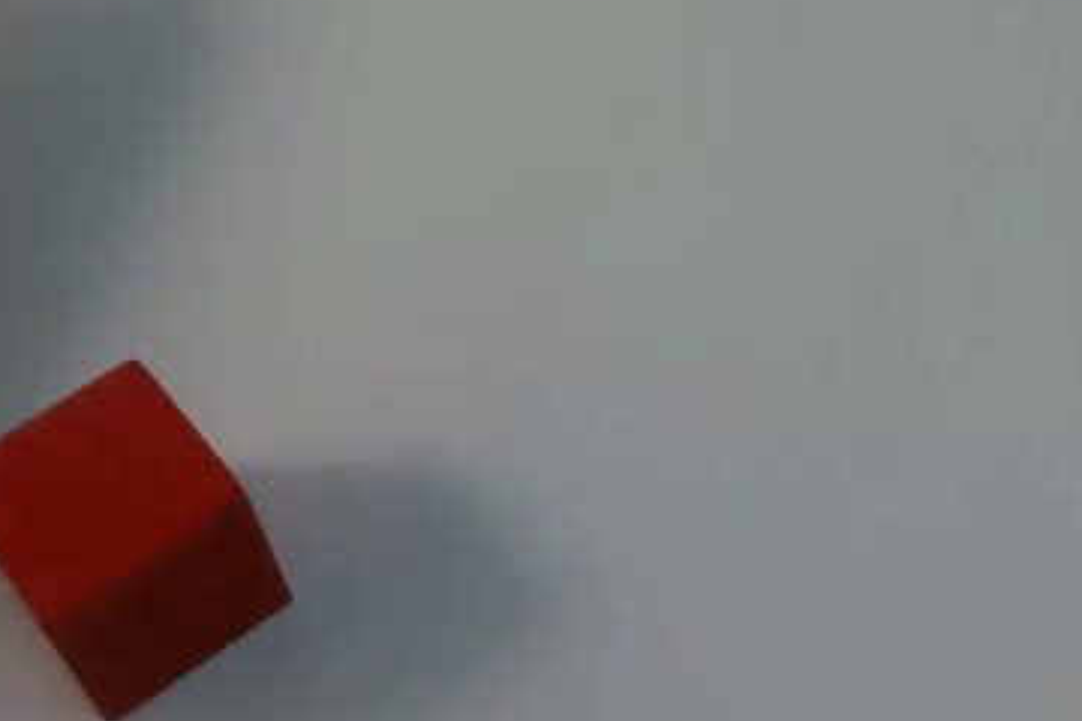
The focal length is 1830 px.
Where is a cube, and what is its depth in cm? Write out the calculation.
Position in the image: (121, 530)
Edge pixels: (42, 412), (208, 655)
Size in pixels = √((208 - 42)² + (655 - 412)²) = 294 px
Real size ≈ 6.8 cm
Depth = focal length × real size / size in pixels = 1830 × 6.8 / 294 = 42.3 cm
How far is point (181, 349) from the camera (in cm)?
49.1
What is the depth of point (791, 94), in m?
0.535
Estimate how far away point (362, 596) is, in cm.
44.1
